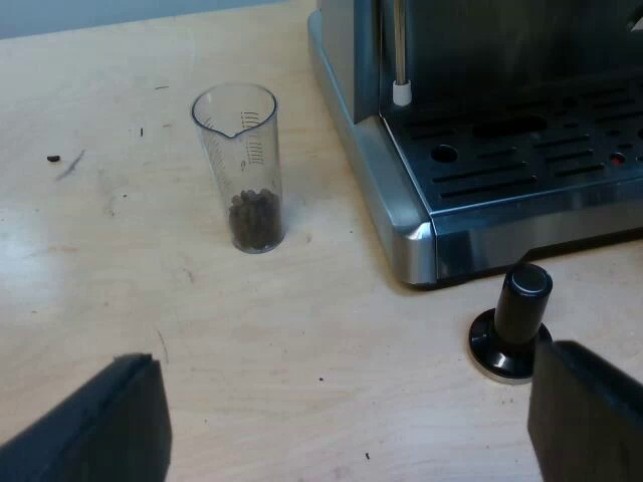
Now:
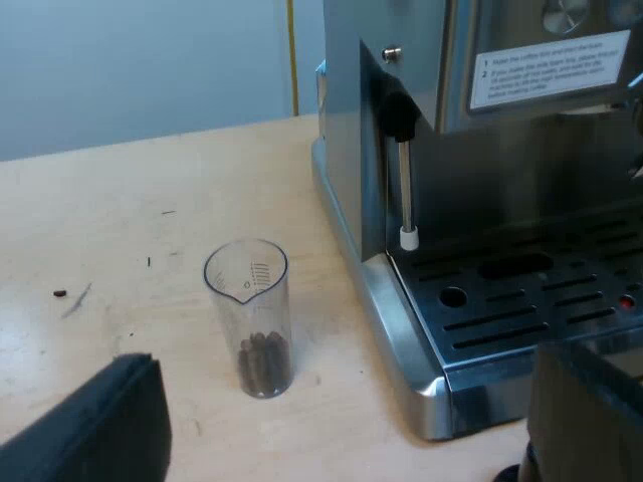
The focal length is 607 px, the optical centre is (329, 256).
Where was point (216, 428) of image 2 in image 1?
[207, 278]
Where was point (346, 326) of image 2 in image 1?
[337, 193]
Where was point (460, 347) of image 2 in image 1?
[448, 197]
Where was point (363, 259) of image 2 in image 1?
[355, 121]
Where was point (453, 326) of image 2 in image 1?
[442, 179]
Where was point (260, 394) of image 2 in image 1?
[251, 249]
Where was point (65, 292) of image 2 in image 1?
[59, 158]
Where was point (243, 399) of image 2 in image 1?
[235, 253]
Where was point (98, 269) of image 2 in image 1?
[92, 138]
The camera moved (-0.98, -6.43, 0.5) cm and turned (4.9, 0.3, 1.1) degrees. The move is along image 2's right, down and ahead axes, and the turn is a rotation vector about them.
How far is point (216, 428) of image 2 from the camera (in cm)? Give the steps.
Match in image 1: (207, 278)
Lens distortion: small
Without the rotation = (207, 278) rotated by (-4.9, -0.3, -1.1) degrees = (204, 333)
Parallax in y = 333 - 428 = -95 px
Pixels from centre = 333 - 256 = 77 px
Depth = (focal length × move down - pixels from centre × move ahead) / parallax = (607 × (-6.43) - 77 × 0.5) / (-95) = (-3903.01 - 38.5) / (-95) = -3941.51 / (-95) = 41.5 cm
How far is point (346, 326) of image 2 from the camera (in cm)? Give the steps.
Match in image 1: (337, 193)
Lens distortion: small
Without the rotation = (337, 193) rotated by (-4.9, -0.3, -1.1) degrees = (333, 245)
Parallax in y = 245 - 326 = -81 px
Pixels from centre = 245 - 256 = -11 px
Depth = (focal length × move down - pixels from centre × move ahead) / parallax = (607 × (-6.43) - (-11) × 0.5) / (-81) = (-3903.01 - (-5.5)) / (-81) = -3897.51 / (-81) = 48.1 cm
